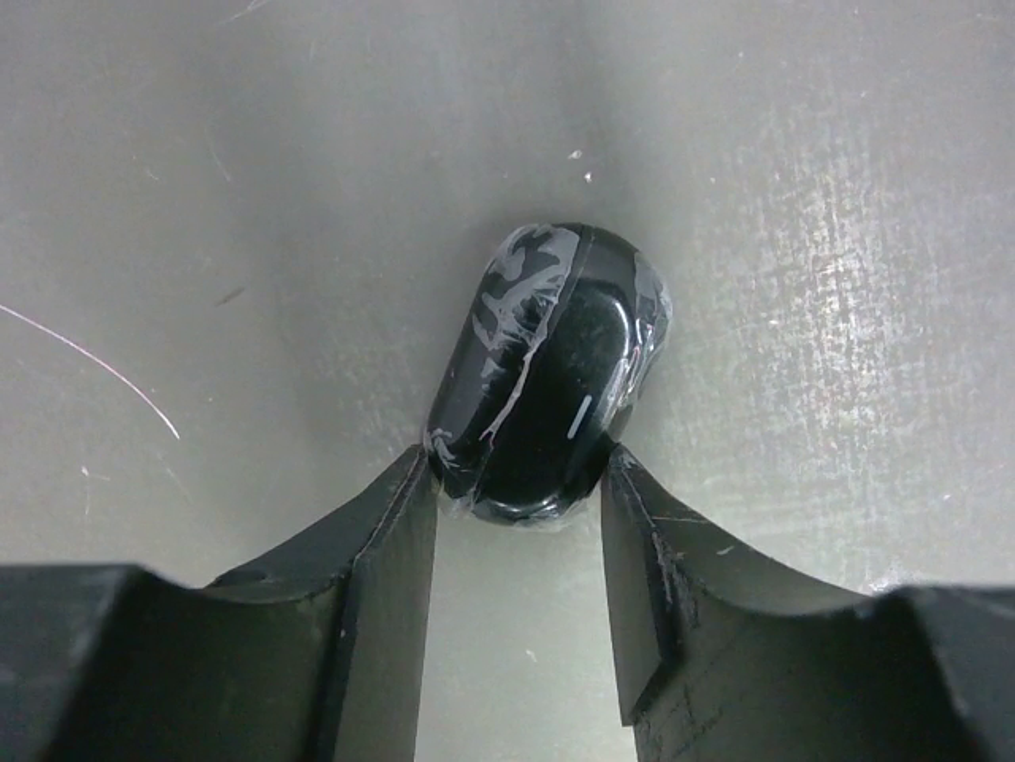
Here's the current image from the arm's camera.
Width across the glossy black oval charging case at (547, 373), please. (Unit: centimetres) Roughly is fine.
4 cm.

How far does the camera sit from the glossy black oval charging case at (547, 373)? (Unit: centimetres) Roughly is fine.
12 cm.

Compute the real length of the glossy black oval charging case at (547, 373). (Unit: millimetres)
64 mm.

